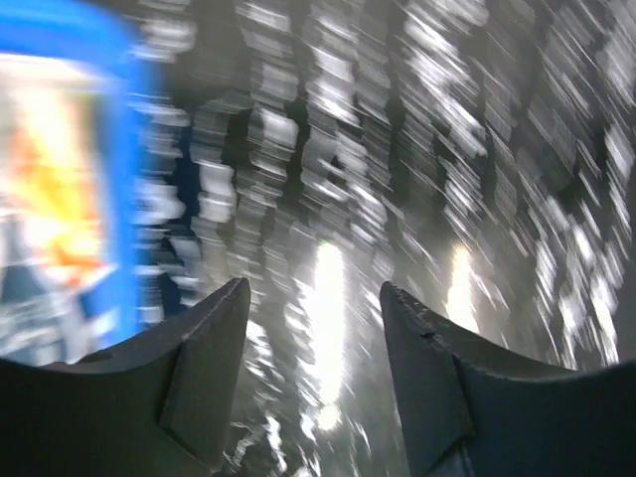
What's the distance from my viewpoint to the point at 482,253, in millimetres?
It's roughly 397 millimetres from the lens.
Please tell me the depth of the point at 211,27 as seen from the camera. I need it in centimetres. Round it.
35 centimetres from the camera.
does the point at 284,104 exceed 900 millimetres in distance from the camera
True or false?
False
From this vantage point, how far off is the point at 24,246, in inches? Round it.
It's about 11 inches away.
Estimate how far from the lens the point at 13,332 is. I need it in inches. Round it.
I'd estimate 11 inches.
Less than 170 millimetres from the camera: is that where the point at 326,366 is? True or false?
False
